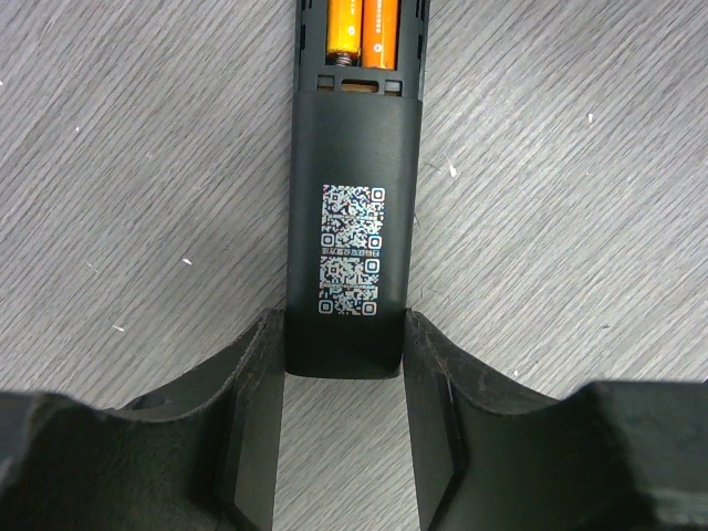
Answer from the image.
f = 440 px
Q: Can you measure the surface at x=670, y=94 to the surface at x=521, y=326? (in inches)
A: 3.7 in
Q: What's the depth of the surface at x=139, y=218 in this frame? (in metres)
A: 0.144 m
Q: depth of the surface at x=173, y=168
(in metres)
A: 0.141 m
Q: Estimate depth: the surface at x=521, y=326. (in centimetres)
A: 15.7 cm
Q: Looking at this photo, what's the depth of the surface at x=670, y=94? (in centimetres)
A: 14.4 cm
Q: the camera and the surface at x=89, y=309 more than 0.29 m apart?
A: No
